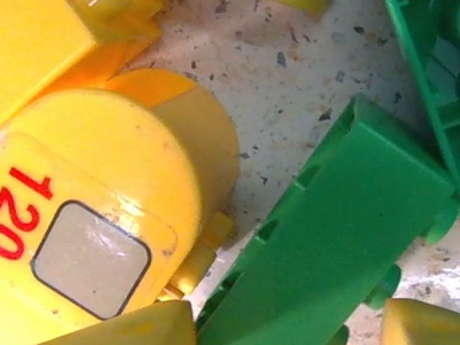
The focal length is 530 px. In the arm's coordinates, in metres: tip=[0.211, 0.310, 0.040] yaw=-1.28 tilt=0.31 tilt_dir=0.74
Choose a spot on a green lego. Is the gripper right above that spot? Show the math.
Green lego: at (312, 302)
Where the gripper would land: (287, 326)
Gap right in the picture ≈ 0.005 m
Gap up in the picture ≈ 0.006 m
Picture right, in the arm's axes = (cos(yaw), sin(yaw)) = (cos(-1.28), sin(-1.28)) = (0.287, -0.958)
Picture up, in the arm's axes = (-sin(yaw), cos(yaw)) = (0.958, 0.287)
Move = gap right × picture right + gap up × picture up = 0.005 × (0.287, -0.958) + 0.006 × (0.958, 0.287) = (0.007, -0.003) m
New position = tip + move = (0.211, 0.310) + (0.007, -0.003) = (0.218, 0.307) m
Distance to move = √(0.007² + (-0.003)²) = 0.008 m
Lined up (within 0.02 m)? 0.008 < 0.02, so yes
